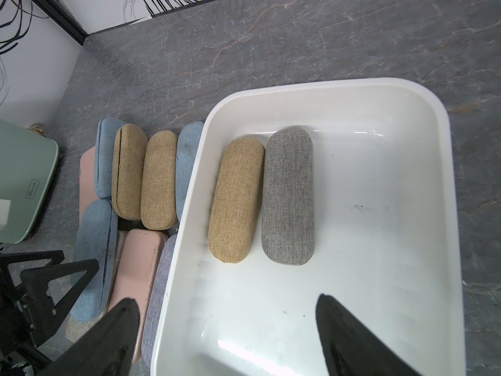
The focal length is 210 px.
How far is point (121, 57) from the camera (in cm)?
53.1
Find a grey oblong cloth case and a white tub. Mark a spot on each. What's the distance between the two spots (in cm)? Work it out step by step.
Grey oblong cloth case: pixel (288, 191), depth ≈ 24.8 cm
White tub: pixel (238, 325), depth ≈ 26.4 cm
Difference across the image ≈ 16.8 cm
Depth difference = 26.4 − 24.8 = 1.6 cm
Total distance = √(difference across the image² + depth difference²) = √(16.8² + 1.6²) = 16.9 cm
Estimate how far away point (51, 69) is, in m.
0.603
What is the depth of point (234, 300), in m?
0.273
